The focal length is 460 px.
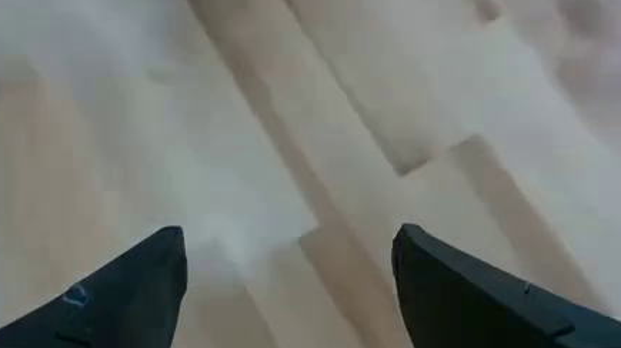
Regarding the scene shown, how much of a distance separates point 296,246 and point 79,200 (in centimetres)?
10.8

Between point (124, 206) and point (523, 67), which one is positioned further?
point (523, 67)

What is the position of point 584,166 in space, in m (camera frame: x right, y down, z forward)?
(0.125, -0.004, 0.229)

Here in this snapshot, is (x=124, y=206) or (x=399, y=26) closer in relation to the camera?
(x=124, y=206)

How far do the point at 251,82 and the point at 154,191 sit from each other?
73 mm

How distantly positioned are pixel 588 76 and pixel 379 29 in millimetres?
102

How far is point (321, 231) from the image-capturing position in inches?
8.56

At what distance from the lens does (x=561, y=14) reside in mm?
244

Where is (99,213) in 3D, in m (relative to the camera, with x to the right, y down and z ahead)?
(-0.103, 0.019, 0.215)

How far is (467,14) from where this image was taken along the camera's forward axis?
24.3 cm

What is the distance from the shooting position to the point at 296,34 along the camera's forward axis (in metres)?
0.237

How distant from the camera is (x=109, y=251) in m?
0.211

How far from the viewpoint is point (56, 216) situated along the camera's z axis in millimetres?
213

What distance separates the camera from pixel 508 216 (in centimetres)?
22.2

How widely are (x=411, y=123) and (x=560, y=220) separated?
78mm

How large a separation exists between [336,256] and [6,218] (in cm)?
16.2

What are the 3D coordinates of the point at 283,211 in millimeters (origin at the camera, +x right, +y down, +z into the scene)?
(-13, 18, 219)

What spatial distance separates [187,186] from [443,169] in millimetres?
121

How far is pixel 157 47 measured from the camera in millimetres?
233

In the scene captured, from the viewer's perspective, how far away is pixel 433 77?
0.771 ft
